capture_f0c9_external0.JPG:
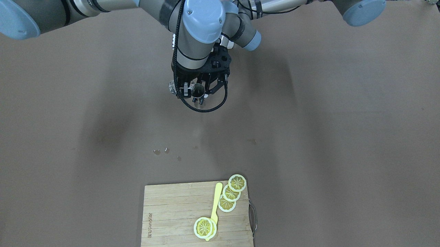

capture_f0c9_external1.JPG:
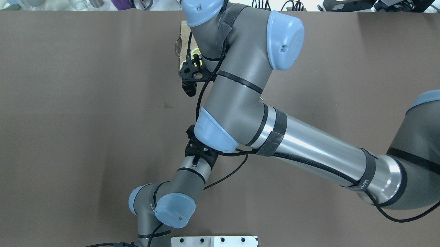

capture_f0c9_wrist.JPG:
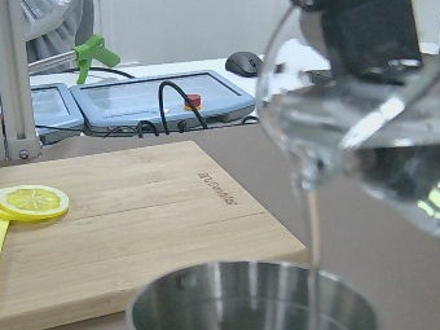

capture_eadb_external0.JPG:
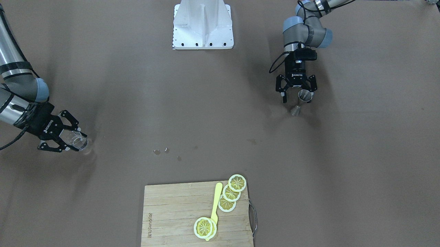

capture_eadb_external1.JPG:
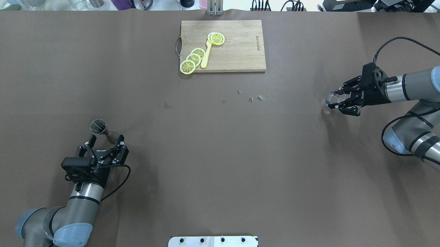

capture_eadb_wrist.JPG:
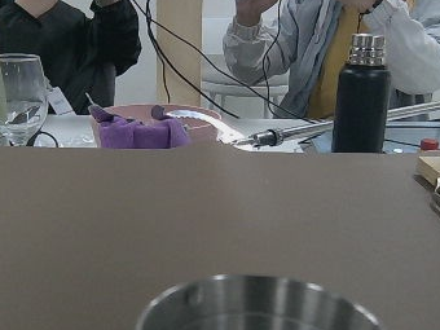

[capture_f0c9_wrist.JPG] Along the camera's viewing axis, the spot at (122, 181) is 55.2 cm out.
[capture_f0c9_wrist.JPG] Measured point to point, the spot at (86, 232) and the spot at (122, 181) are 9.4 cm apart.
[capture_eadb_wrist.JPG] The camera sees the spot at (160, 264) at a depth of 40.0 cm.
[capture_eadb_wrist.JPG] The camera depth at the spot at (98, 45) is 159.9 cm.
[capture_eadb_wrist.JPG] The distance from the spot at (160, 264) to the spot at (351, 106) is 48.6 cm.
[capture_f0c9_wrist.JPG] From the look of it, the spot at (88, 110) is 100.9 cm from the camera.
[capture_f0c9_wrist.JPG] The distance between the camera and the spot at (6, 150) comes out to 61.0 cm.
